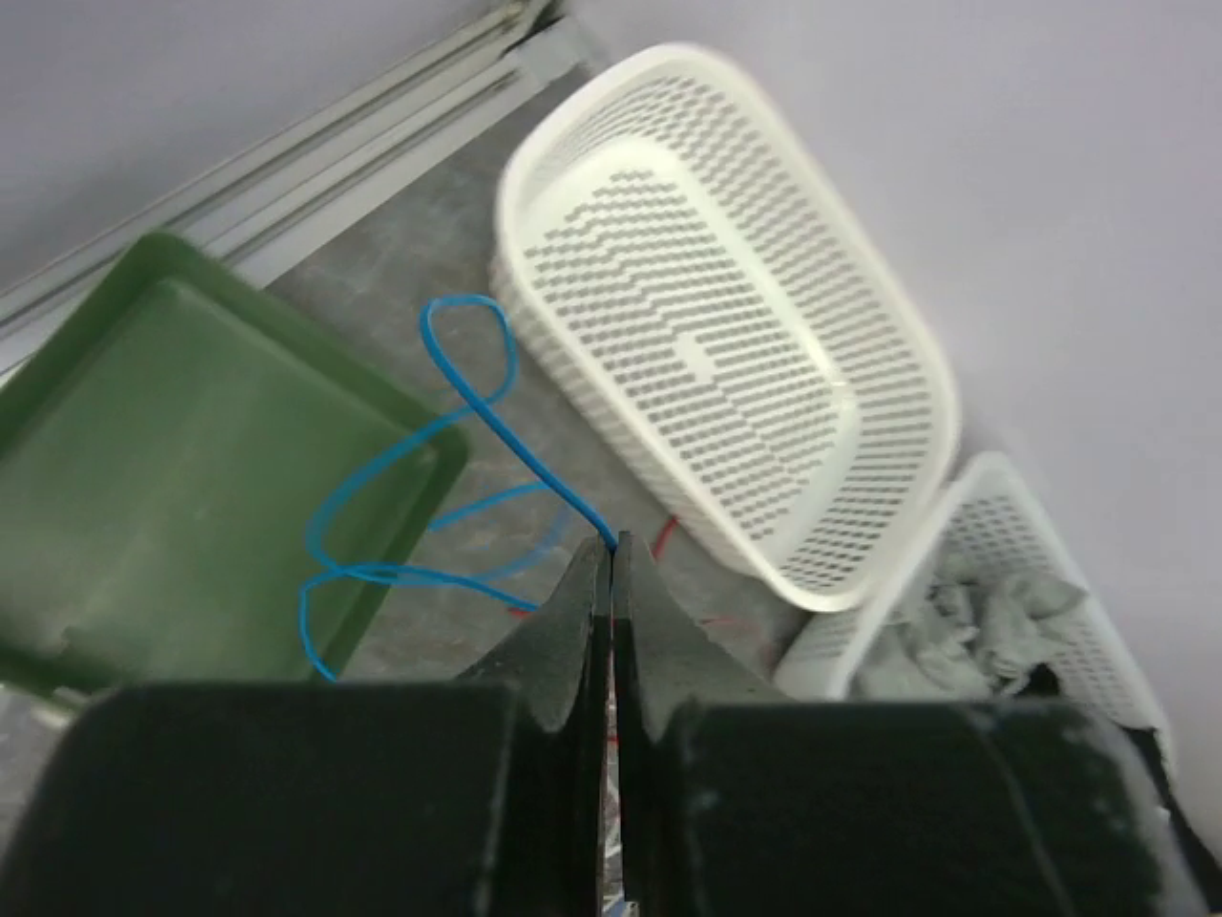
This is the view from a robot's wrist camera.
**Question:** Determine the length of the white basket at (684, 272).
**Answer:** 0.353 meters

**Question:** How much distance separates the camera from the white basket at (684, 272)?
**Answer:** 0.551 meters

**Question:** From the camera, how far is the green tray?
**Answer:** 0.379 meters

